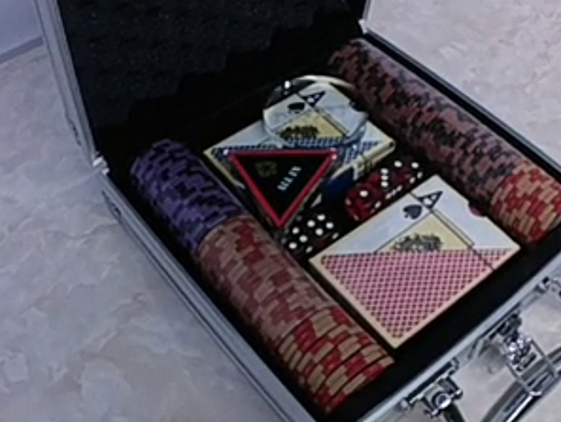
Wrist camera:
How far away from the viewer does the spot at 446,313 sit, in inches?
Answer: 11.9
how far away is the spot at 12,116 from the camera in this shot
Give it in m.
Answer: 0.454
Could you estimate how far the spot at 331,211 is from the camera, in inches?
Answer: 14.3
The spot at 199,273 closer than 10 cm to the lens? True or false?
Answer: False.
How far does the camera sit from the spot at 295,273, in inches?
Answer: 12.0
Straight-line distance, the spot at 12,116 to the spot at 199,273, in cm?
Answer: 22.4
